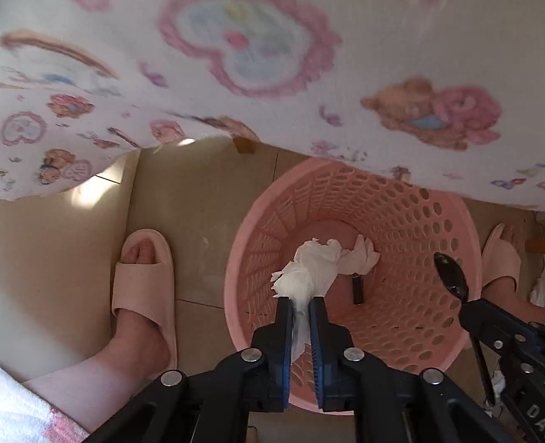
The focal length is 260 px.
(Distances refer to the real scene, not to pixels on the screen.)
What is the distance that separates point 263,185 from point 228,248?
4.57 inches

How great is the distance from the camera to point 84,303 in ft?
0.952

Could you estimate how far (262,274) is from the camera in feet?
0.939

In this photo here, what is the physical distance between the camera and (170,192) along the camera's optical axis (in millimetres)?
421

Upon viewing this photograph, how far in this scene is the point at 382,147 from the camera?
0.071 m

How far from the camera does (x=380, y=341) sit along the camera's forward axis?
284 mm

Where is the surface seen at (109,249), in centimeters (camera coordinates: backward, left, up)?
(-36.2, 26.8, -4.1)

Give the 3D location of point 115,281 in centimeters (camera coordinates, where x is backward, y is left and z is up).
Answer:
(-36.2, 26.2, -9.3)

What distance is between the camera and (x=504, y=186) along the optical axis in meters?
0.063

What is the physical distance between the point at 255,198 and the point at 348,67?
37.6cm

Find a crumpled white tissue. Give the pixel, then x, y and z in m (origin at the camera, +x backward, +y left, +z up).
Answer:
(308, 272), at (-0.127, -0.018, -0.026)

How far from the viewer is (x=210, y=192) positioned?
41.8cm

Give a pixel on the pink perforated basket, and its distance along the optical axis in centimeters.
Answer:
[235,277], 19.4 centimeters

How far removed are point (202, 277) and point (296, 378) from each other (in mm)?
246

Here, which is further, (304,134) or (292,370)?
(292,370)

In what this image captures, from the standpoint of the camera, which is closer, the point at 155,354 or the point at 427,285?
the point at 427,285

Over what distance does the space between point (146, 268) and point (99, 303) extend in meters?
0.104

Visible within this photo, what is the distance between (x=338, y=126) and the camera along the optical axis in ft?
0.216

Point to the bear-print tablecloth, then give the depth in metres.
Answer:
(256, 62), 0.045 metres

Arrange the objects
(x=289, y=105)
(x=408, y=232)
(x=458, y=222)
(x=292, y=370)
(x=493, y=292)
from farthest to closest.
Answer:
1. (x=493, y=292)
2. (x=408, y=232)
3. (x=292, y=370)
4. (x=458, y=222)
5. (x=289, y=105)
